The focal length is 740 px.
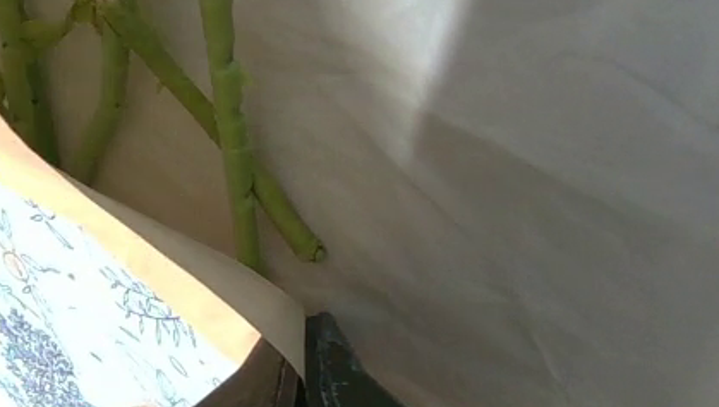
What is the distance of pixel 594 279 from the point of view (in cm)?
11.4

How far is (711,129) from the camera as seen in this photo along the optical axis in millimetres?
95

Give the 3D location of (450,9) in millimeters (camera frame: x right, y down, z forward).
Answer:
(13, -27, 106)

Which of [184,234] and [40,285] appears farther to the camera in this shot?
[40,285]

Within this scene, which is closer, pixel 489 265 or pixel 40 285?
pixel 489 265

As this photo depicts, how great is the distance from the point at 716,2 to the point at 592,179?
28 millimetres

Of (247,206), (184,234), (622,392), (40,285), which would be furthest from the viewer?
(40,285)

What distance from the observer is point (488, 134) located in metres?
0.11

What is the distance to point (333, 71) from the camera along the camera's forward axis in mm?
122

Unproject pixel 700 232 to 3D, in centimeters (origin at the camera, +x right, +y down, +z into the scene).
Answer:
(4.5, 0.4, 10.2)

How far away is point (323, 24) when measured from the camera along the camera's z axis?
4.69 inches

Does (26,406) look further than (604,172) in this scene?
Yes

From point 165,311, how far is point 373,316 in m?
0.07

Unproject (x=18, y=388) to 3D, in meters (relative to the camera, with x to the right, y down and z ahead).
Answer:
(-0.136, 0.073, 0.282)

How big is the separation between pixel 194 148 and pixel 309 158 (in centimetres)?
3.0

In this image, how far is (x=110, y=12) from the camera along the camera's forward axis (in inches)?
5.69

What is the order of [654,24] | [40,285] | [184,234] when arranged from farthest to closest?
[40,285] > [184,234] > [654,24]

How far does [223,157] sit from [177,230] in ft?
0.11

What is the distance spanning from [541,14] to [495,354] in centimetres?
6.1

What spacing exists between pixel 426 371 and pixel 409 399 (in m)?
0.01

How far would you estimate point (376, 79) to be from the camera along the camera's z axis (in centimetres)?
11.9

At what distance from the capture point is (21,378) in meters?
0.27

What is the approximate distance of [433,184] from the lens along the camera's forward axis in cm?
12.2
